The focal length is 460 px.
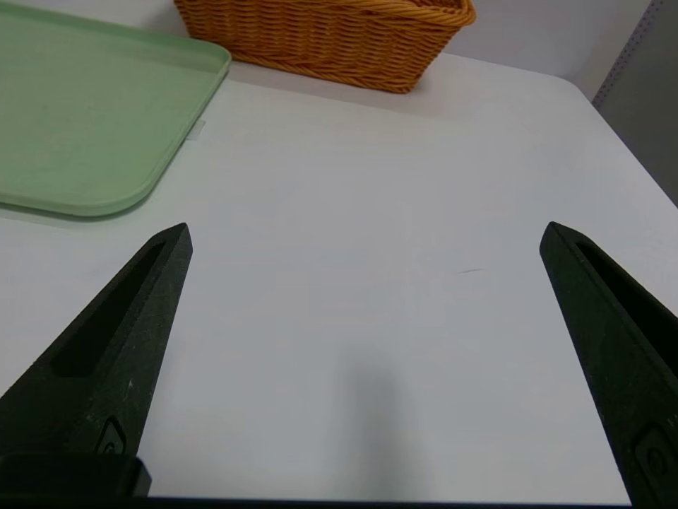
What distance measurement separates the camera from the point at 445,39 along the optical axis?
0.403 metres

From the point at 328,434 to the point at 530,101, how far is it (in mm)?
457

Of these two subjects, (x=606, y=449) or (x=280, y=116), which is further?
(x=280, y=116)

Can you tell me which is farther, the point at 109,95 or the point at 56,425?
the point at 109,95

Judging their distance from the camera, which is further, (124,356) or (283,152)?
(283,152)

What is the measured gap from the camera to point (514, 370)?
0.760 feet

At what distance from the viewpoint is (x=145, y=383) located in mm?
87

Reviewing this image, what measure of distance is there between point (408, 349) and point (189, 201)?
15.7 centimetres

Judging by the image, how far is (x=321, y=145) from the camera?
35.5 cm

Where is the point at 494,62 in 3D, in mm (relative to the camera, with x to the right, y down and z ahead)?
(200, -247, 595)

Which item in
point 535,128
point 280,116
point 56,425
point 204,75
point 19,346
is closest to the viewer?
point 56,425

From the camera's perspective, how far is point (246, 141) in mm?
340

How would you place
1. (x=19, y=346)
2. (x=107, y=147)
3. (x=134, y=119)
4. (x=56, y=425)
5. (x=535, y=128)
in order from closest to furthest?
(x=56, y=425) < (x=19, y=346) < (x=107, y=147) < (x=134, y=119) < (x=535, y=128)

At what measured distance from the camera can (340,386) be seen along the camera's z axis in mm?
206

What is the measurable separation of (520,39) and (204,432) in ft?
1.939

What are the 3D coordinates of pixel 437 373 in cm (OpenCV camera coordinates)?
(4.7, 5.7, 22.1)

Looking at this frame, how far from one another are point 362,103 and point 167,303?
0.361 metres

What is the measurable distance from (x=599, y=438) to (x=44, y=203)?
1.004 ft

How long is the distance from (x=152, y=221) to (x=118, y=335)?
19.7cm

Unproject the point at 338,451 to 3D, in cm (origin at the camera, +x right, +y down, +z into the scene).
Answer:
(0.0, 7.9, 18.4)

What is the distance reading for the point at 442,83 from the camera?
0.500 meters

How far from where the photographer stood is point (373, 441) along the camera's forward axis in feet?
0.624

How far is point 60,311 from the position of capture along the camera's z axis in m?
0.206
